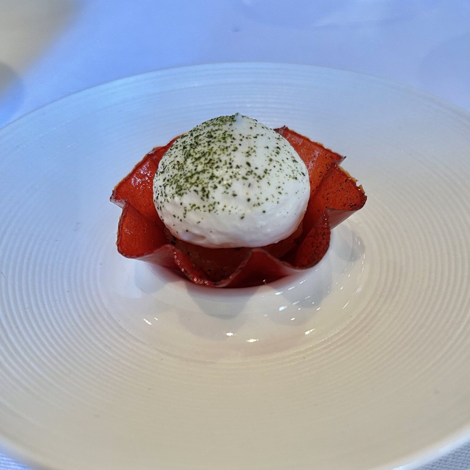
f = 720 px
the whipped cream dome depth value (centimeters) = 22
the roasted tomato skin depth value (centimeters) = 23
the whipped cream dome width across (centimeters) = 5
